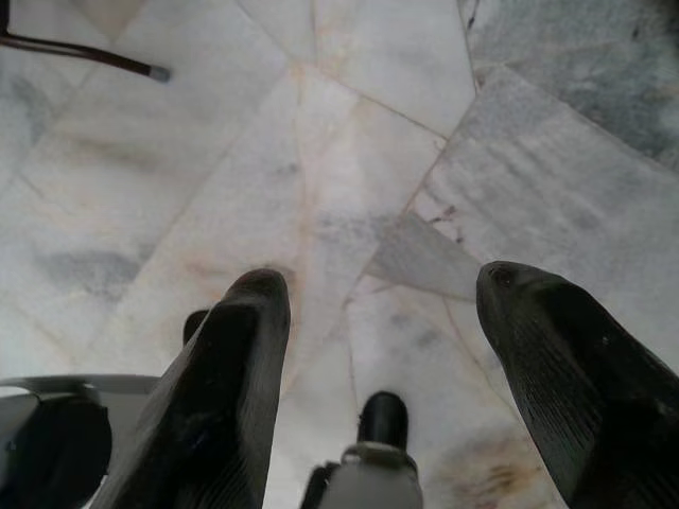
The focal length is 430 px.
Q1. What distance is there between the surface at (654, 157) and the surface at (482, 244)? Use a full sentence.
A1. Taking depth into account, the surface at (654, 157) and the surface at (482, 244) are 29.6cm apart.

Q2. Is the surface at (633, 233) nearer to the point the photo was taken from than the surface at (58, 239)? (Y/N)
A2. Y

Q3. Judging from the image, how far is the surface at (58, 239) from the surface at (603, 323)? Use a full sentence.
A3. The segment joining the surface at (58, 239) and the surface at (603, 323) has a length of 86.9cm.

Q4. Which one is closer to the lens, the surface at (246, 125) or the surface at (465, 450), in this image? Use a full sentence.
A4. Between the surface at (246, 125) and the surface at (465, 450), the one more in the foreground is the surface at (465, 450).

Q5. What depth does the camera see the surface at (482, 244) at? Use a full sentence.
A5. Measured from the camera, the surface at (482, 244) is 66.8cm away.

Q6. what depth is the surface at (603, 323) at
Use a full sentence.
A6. Measured from the camera, the surface at (603, 323) is 6.7cm away.

